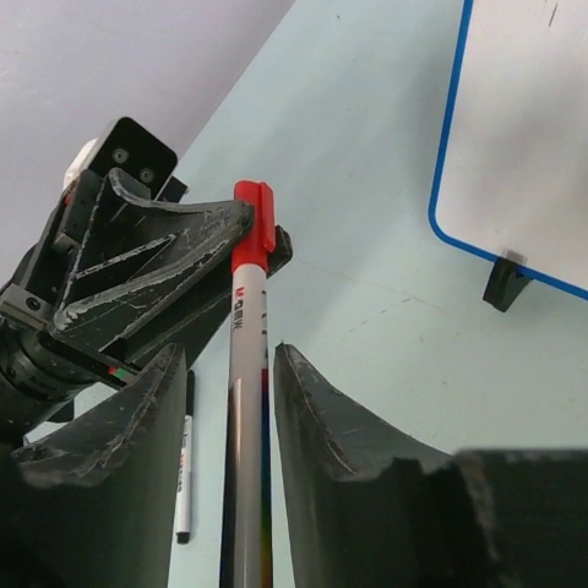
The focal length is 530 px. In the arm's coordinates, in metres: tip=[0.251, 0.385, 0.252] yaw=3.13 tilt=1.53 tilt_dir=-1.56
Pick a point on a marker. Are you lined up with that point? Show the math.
Marker: at (248, 459)
Going straight down, the gripper lands at: (462, 523)
Gap right in the image ≈ 0.014 m (measured parallel to the ground, though from here the point appears left of the landing spot)
Gap up in the image ≈ -0.036 m (measured parallel to the ground, though from here the point appears above the landing spot)
Image right, in the arm's axes = (cos(yaw), sin(yaw)) = (cos(3.13), sin(3.13)) = (-1.000, 0.012)
Image up, in the arm's axes = (-sin(yaw), cos(yaw)) = (-0.012, -1.000)
Move = gap right × image right + gap up × image up = 0.014 × (-1.000, 0.012) + (-0.036) × (-0.012, -1.000) = (-0.014, 0.036) m
Goal = tip + move = (0.251, 0.385) + (-0.014, 0.036) = (0.237, 0.421) m
Distance to move = √((-0.014)² + 0.036²) = 0.039 m
Lined up (within 0.02 m)? 0.039 ≥ 0.02, so no
